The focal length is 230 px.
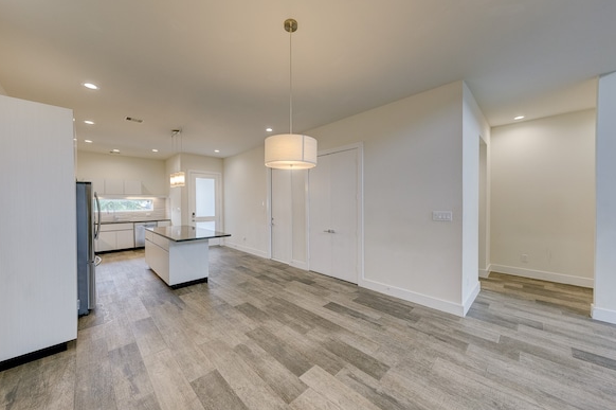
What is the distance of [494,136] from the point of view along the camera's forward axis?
4.72 metres

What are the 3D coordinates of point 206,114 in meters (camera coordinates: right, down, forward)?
(-1.71, -1.51, 3.80)

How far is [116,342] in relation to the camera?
2.27 m

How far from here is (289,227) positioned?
17.2 ft

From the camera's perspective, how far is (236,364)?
6.60 ft

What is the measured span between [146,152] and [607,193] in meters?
9.00

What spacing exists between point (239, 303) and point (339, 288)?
1592 millimetres

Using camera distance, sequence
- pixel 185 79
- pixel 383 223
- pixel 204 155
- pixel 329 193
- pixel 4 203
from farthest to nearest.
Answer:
pixel 204 155 → pixel 329 193 → pixel 383 223 → pixel 185 79 → pixel 4 203

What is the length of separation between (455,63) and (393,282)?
2865 millimetres

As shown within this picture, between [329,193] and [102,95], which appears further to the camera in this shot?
[329,193]

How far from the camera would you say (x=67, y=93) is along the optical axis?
2917 mm

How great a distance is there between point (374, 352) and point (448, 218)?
1.84 metres

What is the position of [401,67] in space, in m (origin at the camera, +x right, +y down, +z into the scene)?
(1.01, -1.50, 2.58)

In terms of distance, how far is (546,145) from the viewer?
426cm

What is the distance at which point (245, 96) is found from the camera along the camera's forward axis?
317cm

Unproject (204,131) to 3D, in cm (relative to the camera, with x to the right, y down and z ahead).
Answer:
(-215, -151, 467)

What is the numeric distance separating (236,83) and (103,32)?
1.26 metres

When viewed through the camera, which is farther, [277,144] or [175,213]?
[175,213]

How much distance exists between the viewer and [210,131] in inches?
184

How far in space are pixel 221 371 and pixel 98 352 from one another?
4.20 feet

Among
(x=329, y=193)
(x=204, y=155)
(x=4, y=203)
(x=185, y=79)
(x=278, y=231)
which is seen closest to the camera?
(x=4, y=203)

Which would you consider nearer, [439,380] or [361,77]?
[439,380]

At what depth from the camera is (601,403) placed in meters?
1.76
